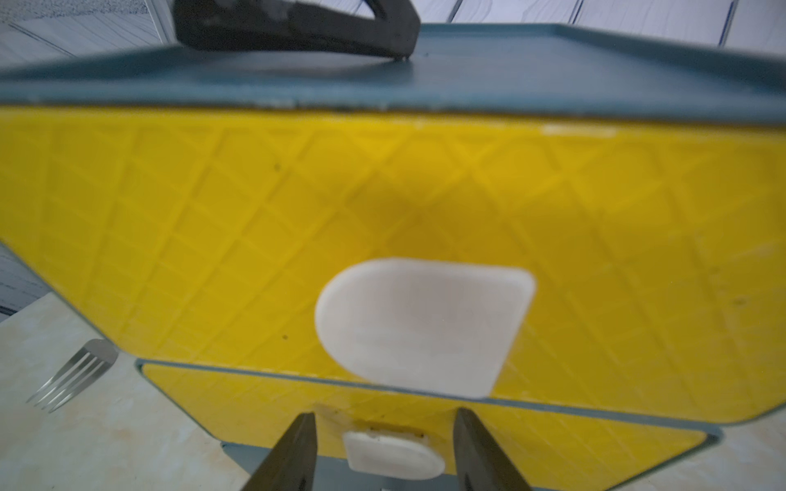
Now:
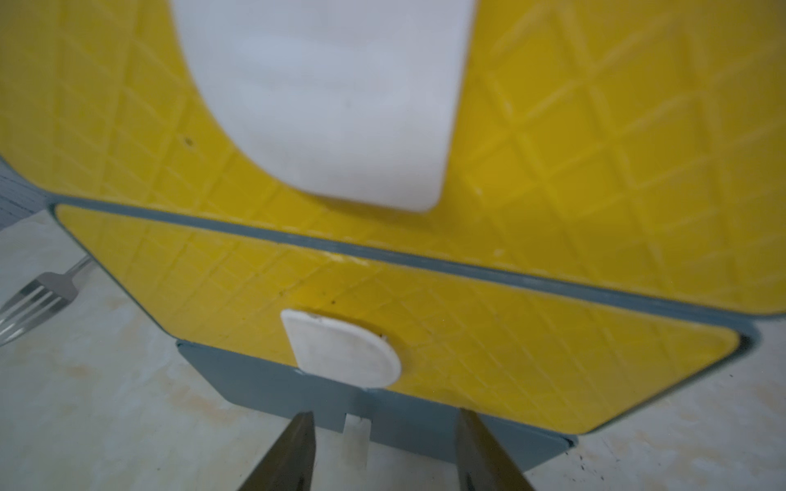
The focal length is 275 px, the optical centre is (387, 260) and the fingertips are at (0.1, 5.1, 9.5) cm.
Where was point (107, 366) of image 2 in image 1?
[149, 428]
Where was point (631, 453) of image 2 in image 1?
out of view
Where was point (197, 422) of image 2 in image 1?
[233, 481]
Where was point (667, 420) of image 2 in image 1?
[677, 477]
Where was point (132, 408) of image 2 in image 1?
[174, 469]
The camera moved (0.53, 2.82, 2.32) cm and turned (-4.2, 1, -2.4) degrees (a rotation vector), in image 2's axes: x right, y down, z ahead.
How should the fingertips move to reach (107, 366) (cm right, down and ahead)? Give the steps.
Match in image 1: (149, 428)
Lens distortion: small
Without the rotation = (149, 428) rotated by (4.2, -1, 2.4) degrees = (144, 394)
Disparity in x = 144 - 107 = 37 px
Pixels from centre = 144 - 387 = -243 px
Depth = (focal length × move right - pixels from centre × move ahead) / disparity = (275 × 0.53 - (-243) × 2.32) / 37 = (145.75 - (-563.76)) / 37 = 709.51 / 37 = 19.2 cm
Right of the camera ≈ -19.6 cm
Down from the camera ≈ 6.9 cm
Offset = (right, down, depth) - fingertips = (-19.6, 6.9, 19.2) - (0.1, 5.1, 9.5) = (-19.7, 1.8, 9.7) cm
Is that point where the fingertips would close? no
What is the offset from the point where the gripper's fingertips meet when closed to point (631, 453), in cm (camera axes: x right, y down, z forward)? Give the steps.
Match in image 1: out of view, so can't triangulate
Depth ≈ 17.5 cm
Right of the camera ≈ 15.6 cm
Down from the camera ≈ 11.4 cm
Offset = (right, down, depth) - fingertips = (15.6, 11.4, 17.5) - (0.1, 5.1, 9.5) = (15.5, 6.3, 8.0) cm
Is that point where the fingertips would close? no
